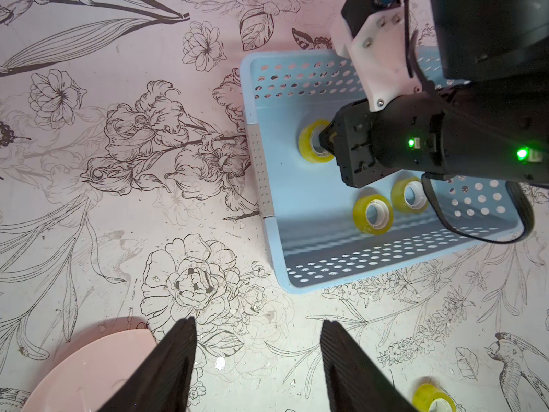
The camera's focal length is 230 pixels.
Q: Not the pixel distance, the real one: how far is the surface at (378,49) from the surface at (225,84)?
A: 182 mm
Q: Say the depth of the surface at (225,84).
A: 289 mm
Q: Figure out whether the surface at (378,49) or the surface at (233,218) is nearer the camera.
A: the surface at (378,49)
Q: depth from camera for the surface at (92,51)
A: 252 mm
